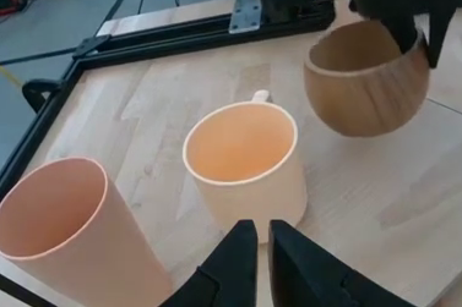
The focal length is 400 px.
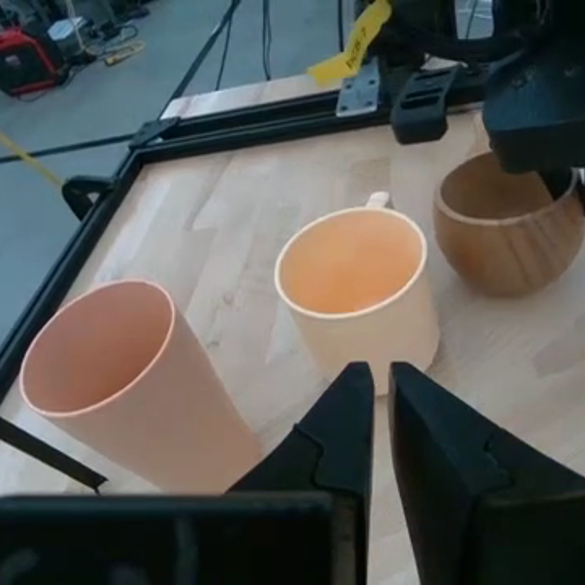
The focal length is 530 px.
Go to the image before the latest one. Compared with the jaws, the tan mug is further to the left in the image.
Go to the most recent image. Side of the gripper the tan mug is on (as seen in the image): right
